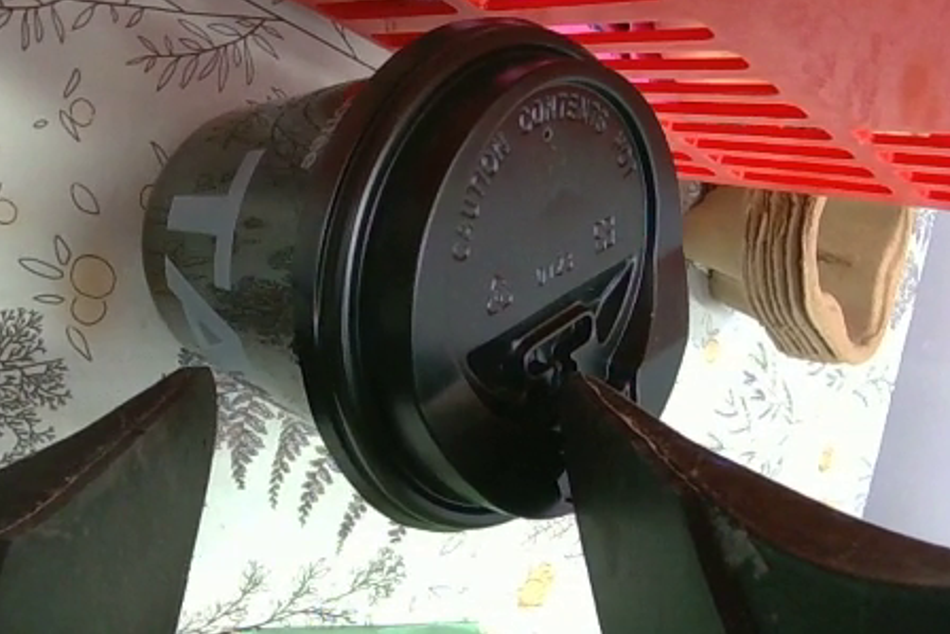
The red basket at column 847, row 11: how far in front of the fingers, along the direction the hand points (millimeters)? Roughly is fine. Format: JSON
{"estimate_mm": 42}
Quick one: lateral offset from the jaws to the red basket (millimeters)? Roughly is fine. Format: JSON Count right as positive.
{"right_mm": 76}
